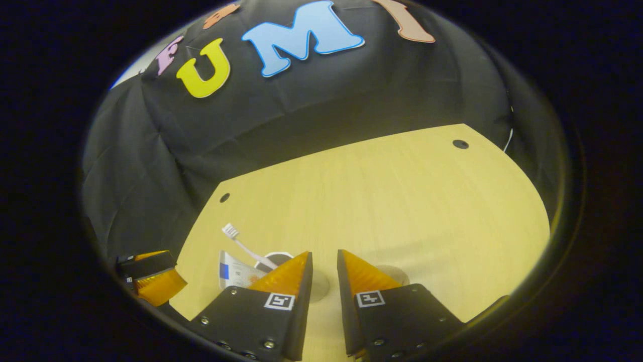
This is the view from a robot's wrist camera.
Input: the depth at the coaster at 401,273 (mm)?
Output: around 181 millimetres
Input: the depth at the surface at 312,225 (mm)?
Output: around 324 millimetres
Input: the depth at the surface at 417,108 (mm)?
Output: around 402 millimetres
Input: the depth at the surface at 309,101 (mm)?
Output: around 464 millimetres
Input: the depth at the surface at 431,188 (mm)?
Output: around 261 millimetres
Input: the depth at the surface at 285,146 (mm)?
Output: around 628 millimetres
